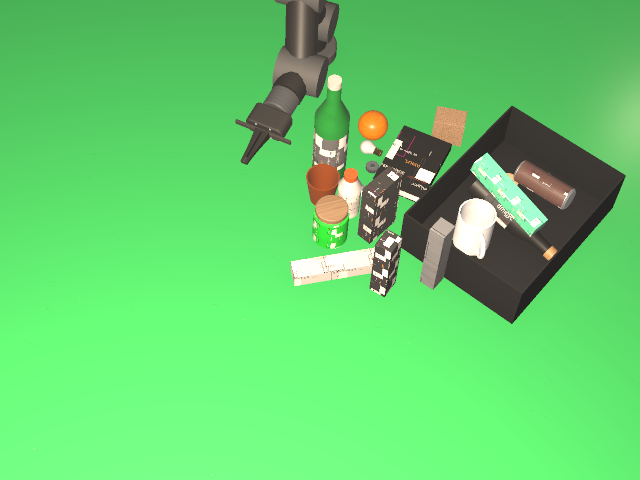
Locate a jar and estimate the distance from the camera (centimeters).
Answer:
(330, 222), 248.6 centimeters

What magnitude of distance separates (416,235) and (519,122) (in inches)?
15.60

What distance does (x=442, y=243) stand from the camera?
7.792ft

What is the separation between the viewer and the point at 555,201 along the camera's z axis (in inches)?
102.07

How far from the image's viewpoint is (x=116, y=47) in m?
2.880

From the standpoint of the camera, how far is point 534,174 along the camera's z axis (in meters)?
2.609

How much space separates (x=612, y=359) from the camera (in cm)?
244.1

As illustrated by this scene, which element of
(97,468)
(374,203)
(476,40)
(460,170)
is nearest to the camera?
(97,468)

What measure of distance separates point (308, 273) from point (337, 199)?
0.556 feet

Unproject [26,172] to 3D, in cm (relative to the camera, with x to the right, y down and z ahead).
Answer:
(-65.8, -15.1, 265.6)

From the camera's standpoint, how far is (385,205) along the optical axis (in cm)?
251.1

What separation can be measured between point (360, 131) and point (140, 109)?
51.9 cm

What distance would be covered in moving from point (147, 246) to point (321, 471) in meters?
0.636

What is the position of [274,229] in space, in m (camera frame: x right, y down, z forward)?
(-0.100, -0.023, 2.594)

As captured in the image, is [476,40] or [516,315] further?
[476,40]

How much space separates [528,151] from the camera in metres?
2.724

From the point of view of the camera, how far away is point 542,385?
2.401m

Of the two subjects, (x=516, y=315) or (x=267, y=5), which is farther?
(x=267, y=5)
